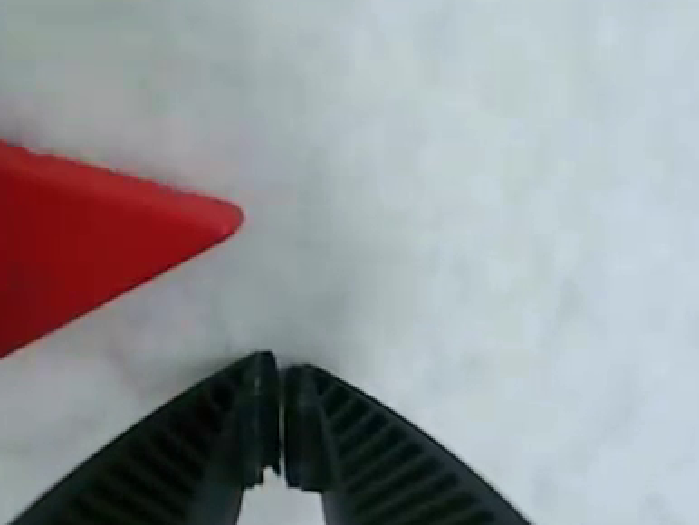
[request] Please compute the straight-line distance between point <553, 227> and point <270, 368>. (Unit: centimetres) Number only.
[reply] 4.2
[request] Would you say point <270, 368> lies more than 6 cm from where the camera is? True or false?
[reply] true
[request] Quick check: how far is point <632, 209> from point <498, 440>, in centimetres? Number only.
[reply] 3.9
[request] Measure the straight-line distance from point <234, 42> to point <661, 352>. (Unit: centimetres) Number only.
[reply] 7.0
[request] Determine whether point <600, 464> is located at a distance greater than 20 cm from the camera. True or false?
[reply] false
